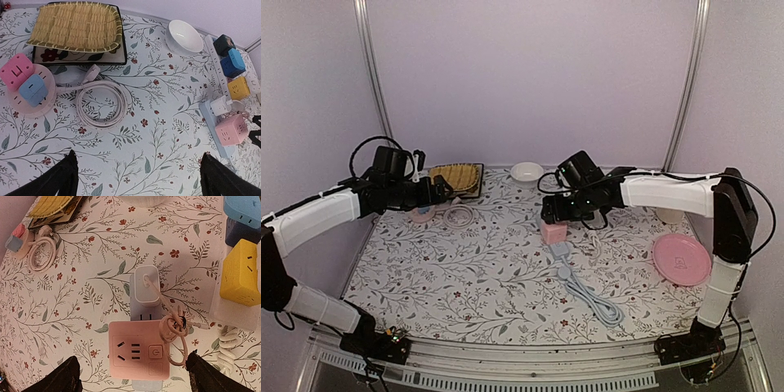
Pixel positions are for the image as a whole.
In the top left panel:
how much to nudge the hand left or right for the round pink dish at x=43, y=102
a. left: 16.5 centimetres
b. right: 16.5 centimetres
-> a. left: 16.5 centimetres
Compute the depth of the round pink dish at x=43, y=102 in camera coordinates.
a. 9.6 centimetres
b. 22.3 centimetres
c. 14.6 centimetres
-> b. 22.3 centimetres
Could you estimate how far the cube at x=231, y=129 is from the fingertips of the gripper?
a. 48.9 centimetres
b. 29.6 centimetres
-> b. 29.6 centimetres
